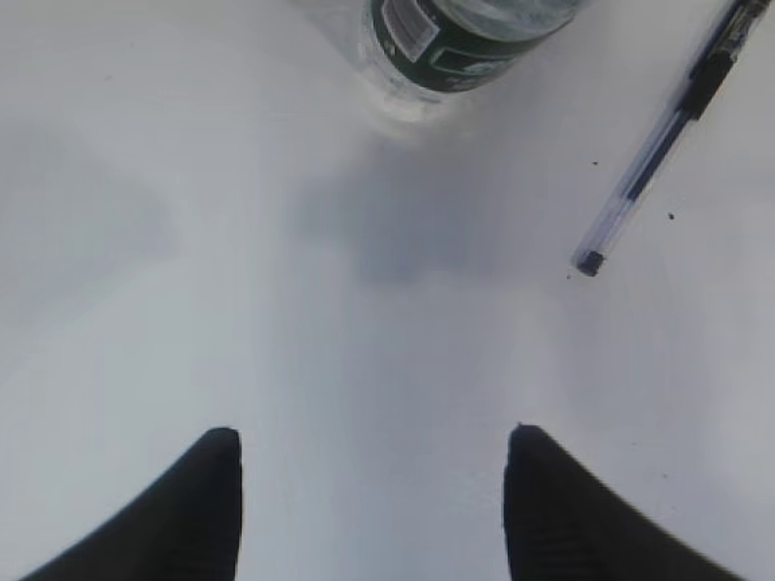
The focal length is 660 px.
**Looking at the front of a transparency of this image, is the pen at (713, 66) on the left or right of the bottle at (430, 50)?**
right

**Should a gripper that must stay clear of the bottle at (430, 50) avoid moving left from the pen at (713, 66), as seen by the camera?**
yes

